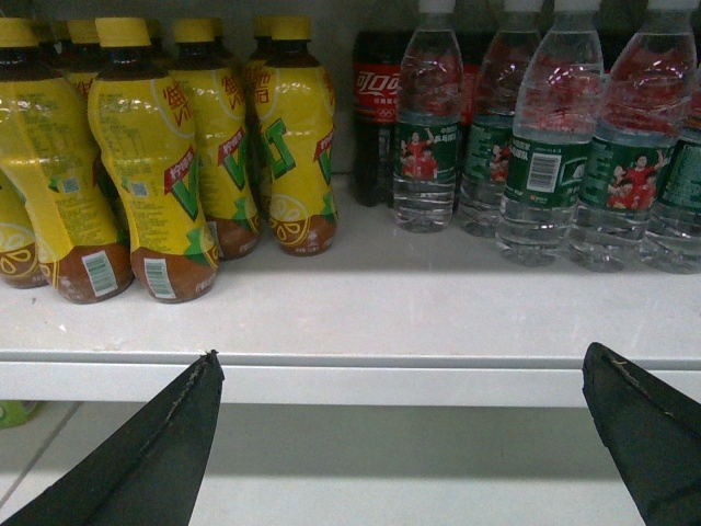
Is the point at 18,46 further away from the camera than the point at 275,76? Format: JSON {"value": false}
Report the point-to-point distance between the point at 278,444 and the point at 613,384. Give it in mm. Format: JSON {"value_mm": 507}
Is the point at 36,60 more remote from the camera than the point at 278,444? Format: JSON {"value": false}
I want to know how far the point at 613,384 is from the camera. Give it in mm. Format: JSON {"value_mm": 89}
Which one is less deep in the scene, the point at 604,203 or the point at 394,88? Format: JSON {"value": "point at 604,203"}
How far apart, point to point, are the point at 18,46 and the point at 604,203? Give it in mm. Format: JSON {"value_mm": 442}
